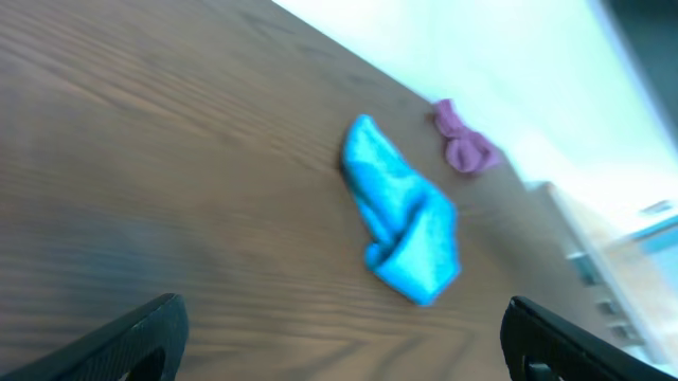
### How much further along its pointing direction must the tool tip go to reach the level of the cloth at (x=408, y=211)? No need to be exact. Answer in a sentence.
It's 27 cm.

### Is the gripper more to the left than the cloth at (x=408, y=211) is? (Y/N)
Y

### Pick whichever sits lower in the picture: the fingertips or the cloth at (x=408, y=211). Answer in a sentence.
In the picture, the fingertips appear lower than the cloth at (x=408, y=211).

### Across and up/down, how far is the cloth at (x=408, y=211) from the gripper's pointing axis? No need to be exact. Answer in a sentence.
The gripper should go 8 cm to the right and 12 cm down.

